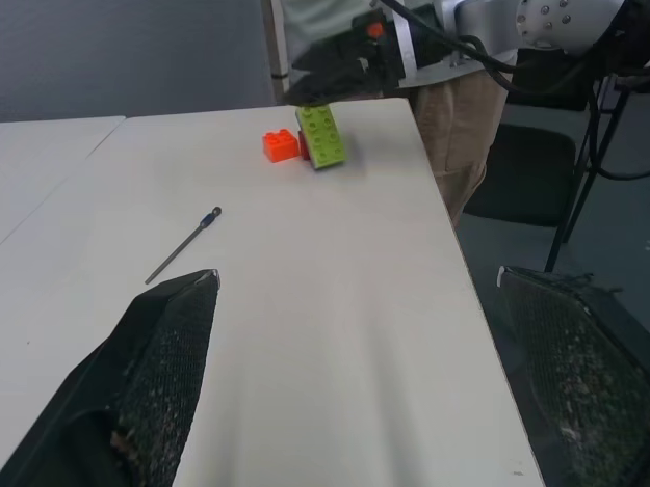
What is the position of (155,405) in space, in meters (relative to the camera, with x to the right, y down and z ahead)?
(-0.027, 0.026, 0.067)

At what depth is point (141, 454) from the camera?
0.204 ft

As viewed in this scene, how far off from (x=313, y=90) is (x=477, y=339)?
246mm

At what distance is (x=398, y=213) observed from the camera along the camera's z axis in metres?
0.380

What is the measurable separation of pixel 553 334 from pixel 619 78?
0.317m

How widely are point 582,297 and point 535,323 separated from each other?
0.050ft

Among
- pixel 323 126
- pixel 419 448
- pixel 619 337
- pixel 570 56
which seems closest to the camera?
pixel 619 337

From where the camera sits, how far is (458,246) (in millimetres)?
339

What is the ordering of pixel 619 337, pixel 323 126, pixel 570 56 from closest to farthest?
pixel 619 337 < pixel 570 56 < pixel 323 126

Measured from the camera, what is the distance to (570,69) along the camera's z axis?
29.8cm

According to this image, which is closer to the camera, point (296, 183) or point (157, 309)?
point (157, 309)

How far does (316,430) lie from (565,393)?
0.577ft

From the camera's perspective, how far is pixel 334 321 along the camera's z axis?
28.6 cm

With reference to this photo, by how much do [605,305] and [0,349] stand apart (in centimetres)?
36.8

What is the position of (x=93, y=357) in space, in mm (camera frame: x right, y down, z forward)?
(-36, 18, 64)

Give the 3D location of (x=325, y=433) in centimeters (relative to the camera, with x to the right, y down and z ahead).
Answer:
(0.0, 10.4, 22.5)

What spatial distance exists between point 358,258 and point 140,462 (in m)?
0.281

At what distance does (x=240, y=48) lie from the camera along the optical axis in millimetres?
855

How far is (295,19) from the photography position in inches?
25.43

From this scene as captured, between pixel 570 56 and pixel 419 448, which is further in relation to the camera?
pixel 570 56

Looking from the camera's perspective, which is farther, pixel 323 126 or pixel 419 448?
pixel 323 126

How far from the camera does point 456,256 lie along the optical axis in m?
0.329

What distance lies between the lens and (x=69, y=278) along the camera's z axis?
1.142 feet
